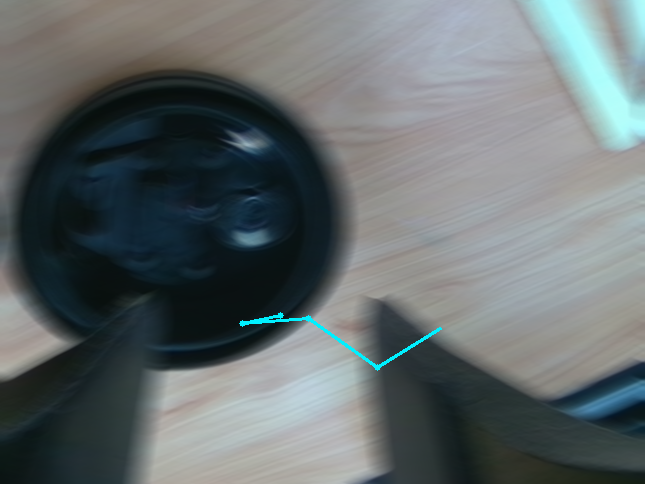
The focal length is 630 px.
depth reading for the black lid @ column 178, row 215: 18 centimeters.
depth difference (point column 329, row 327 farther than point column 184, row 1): 7 centimeters.
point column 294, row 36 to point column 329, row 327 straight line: 11 centimeters.
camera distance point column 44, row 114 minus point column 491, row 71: -3 centimeters.
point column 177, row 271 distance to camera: 19 centimeters.
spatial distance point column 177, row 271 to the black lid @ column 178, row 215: 2 centimeters.
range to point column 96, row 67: 17 centimeters.
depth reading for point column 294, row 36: 18 centimeters.
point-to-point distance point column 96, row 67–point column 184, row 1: 3 centimeters.
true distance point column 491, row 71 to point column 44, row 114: 14 centimeters.
